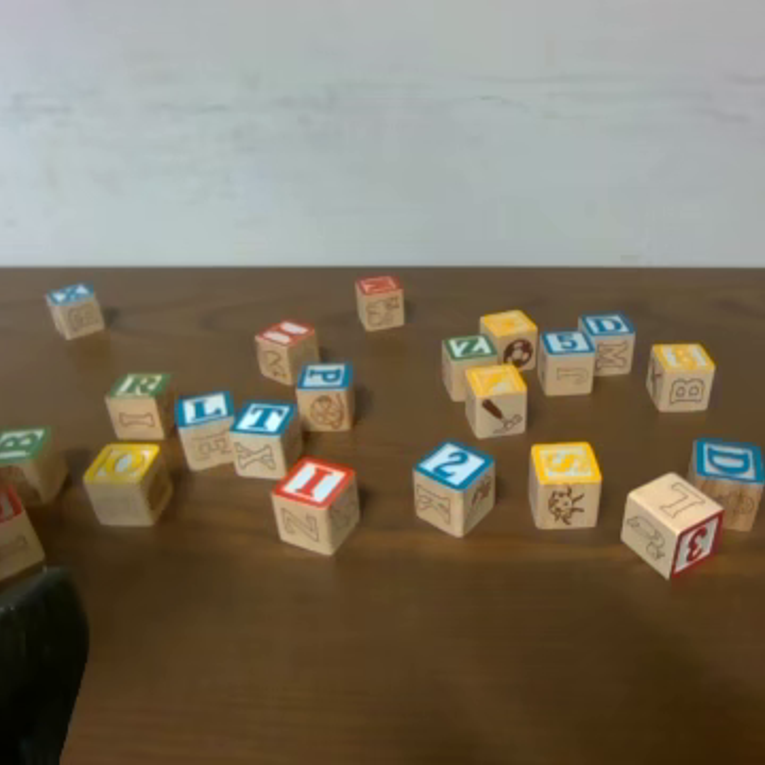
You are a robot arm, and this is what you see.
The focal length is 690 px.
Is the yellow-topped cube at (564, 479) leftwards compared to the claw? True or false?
False.

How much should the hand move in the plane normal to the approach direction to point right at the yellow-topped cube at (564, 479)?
6.2 cm to the right / 10.3 cm down.

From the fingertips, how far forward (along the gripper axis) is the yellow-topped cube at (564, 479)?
19.9 cm.

